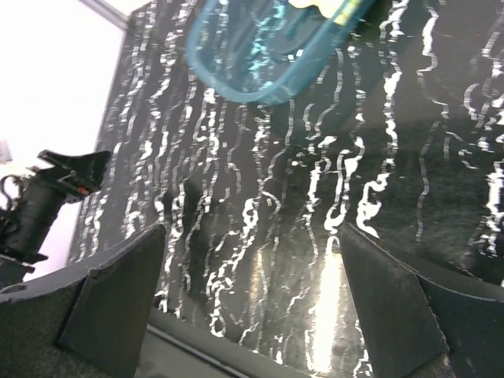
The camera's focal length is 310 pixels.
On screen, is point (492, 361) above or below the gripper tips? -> Below
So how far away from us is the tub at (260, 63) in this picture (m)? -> ~0.513 meters
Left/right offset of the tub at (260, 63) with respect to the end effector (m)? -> Right by 0.012 meters
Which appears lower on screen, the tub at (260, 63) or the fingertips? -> The fingertips
